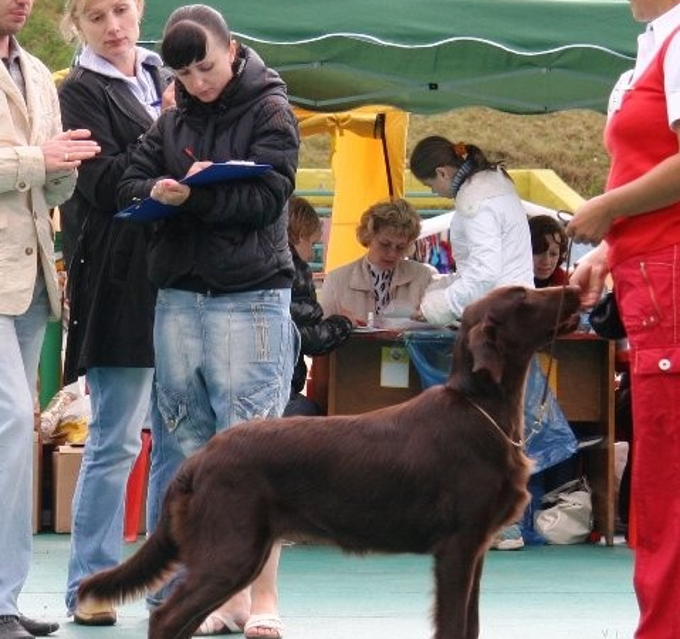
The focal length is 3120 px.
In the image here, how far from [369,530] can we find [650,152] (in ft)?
4.22

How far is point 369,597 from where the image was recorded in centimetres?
1165

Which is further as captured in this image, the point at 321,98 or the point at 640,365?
the point at 321,98

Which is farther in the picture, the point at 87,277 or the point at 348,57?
the point at 348,57

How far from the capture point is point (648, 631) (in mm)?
7796

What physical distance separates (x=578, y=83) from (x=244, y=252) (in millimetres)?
9076

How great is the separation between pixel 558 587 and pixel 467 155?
2.91 metres

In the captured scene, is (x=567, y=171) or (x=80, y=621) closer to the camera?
(x=80, y=621)

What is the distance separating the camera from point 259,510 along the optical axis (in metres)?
8.04

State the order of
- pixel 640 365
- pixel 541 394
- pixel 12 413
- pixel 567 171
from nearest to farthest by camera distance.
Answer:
pixel 640 365, pixel 12 413, pixel 541 394, pixel 567 171

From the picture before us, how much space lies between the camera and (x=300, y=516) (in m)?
8.15

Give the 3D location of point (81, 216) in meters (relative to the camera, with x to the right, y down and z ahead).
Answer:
(-0.86, -0.34, 10.38)

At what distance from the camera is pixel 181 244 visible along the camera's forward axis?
31.2ft

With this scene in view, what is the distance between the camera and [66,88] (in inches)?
402

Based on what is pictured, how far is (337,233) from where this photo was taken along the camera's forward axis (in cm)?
2186

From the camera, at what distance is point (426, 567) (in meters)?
13.2

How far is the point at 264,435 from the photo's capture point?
26.7 ft

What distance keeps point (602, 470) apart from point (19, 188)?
6147mm

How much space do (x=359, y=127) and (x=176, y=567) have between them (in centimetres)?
1295

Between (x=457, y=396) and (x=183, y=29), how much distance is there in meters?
1.66

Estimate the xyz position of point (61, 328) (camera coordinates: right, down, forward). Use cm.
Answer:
(-142, 5, 1593)

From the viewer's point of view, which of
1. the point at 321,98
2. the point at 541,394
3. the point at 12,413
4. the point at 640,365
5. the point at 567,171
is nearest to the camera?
the point at 640,365

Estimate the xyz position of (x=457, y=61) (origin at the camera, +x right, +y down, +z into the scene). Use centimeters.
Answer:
(63, -137, 1655)
